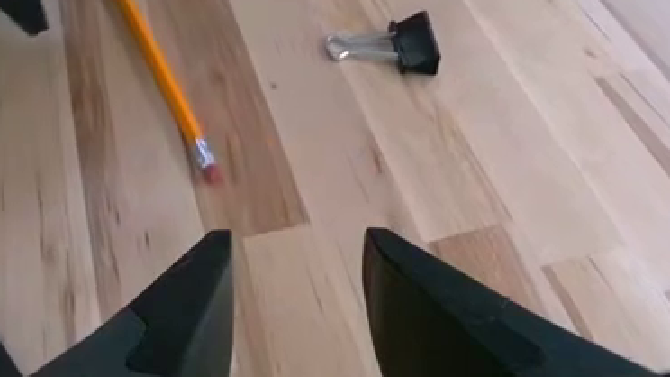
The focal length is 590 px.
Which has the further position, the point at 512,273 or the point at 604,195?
the point at 604,195

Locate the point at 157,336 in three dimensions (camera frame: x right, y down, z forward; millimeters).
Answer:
(-20, 17, 65)

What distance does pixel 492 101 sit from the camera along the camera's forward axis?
0.986ft

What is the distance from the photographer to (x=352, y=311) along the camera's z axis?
0.22 metres

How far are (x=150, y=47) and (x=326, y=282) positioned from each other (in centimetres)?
13.8

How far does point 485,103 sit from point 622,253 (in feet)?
0.29

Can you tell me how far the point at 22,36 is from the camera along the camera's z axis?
258 mm

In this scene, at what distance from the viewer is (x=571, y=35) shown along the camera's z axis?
0.34 metres

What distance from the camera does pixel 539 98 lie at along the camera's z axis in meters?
0.31

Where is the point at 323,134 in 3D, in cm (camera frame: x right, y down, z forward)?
(-0.6, -2.5, 26.6)

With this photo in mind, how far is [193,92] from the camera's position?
262 millimetres

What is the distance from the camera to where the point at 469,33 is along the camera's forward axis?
0.33m

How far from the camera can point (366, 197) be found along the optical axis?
0.25 metres

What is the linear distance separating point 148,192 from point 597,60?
0.25 metres

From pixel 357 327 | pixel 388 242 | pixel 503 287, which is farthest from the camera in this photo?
pixel 503 287

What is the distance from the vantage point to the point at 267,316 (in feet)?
0.71

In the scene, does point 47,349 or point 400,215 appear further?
point 400,215

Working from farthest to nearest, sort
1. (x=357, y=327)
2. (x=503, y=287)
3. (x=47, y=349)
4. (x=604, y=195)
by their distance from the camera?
(x=604, y=195) > (x=503, y=287) > (x=357, y=327) > (x=47, y=349)

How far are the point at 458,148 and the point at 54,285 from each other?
18.3 centimetres

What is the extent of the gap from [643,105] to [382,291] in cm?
27.8

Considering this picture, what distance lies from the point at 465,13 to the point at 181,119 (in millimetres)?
176

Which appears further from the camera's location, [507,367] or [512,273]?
[512,273]

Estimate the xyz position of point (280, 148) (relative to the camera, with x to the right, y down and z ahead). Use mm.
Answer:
(-25, -18, 256)
